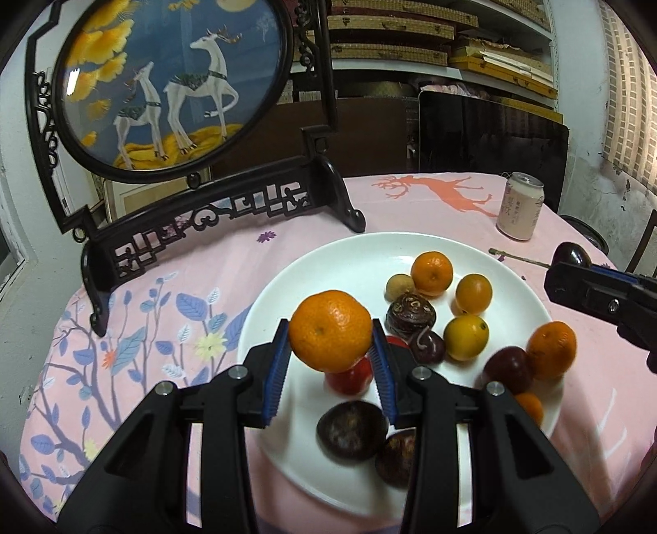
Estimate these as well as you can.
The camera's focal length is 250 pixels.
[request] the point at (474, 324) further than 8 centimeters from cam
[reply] Yes
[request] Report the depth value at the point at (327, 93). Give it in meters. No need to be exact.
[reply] 0.29 meters
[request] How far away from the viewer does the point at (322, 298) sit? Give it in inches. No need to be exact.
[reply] 4 inches
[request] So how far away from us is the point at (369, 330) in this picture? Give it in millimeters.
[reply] 108 millimeters
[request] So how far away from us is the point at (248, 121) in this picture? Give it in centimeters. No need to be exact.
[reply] 26 centimeters
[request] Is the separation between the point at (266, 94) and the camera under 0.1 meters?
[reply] No
